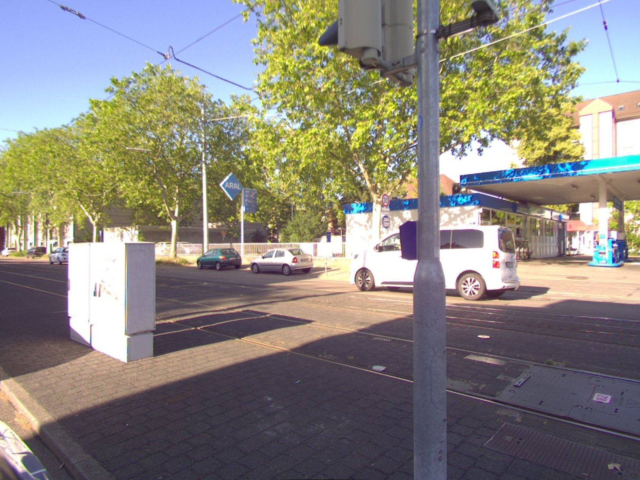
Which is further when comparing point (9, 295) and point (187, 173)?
point (187, 173)

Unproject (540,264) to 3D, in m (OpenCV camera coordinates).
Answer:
(5.52, 0.59, 9.93)

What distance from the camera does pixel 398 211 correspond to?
85.4ft

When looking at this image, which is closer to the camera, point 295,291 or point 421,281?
point 421,281

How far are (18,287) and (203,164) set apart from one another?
24097 millimetres

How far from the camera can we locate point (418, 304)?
29.5 feet

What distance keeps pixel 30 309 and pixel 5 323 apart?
190cm

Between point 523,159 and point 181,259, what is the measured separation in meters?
51.4

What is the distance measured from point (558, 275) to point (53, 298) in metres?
18.2

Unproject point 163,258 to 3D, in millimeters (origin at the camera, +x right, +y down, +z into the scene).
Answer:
(-15246, 1741, 39042)

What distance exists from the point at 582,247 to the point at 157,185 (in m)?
48.5

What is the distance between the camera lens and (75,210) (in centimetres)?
4501

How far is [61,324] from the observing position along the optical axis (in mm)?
7009

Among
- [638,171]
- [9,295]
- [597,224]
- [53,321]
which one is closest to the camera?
[53,321]

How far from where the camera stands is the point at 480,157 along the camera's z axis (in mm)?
20441

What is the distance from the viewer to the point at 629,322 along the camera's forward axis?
22.1ft

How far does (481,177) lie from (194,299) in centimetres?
1795

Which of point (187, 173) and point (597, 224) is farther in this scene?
point (597, 224)

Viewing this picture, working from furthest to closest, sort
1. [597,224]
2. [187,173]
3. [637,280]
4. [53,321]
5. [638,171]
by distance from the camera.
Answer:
[597,224], [187,173], [638,171], [637,280], [53,321]

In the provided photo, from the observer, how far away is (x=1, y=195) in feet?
189

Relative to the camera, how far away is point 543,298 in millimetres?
10781

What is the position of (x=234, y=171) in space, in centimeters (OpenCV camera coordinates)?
(-759, -595, 3535)

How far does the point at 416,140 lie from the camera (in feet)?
6.16
